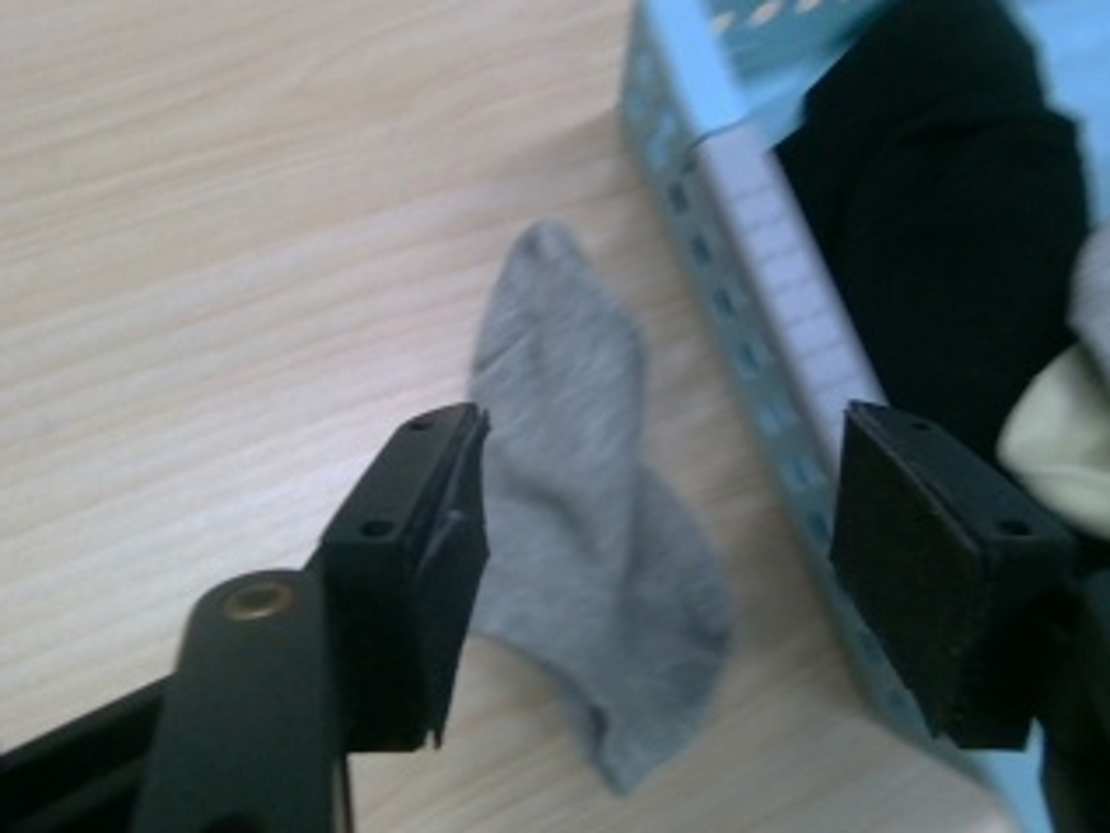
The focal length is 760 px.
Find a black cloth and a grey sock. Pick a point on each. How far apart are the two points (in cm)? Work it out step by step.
Black cloth: at (929, 159), depth: about 20.6 cm
Grey sock: at (600, 589), depth: about 19.6 cm
Difference across the image: about 14.5 cm
Depth difference = 20.6 - 19.6 = 1.0 cm
Total distance = sqrt(difference across the image^2 + depth difference^2) = sqrt(14.5^2 + 1.0^2) = 14.5 cm
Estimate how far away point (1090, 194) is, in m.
0.22
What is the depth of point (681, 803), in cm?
19.1
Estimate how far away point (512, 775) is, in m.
0.19
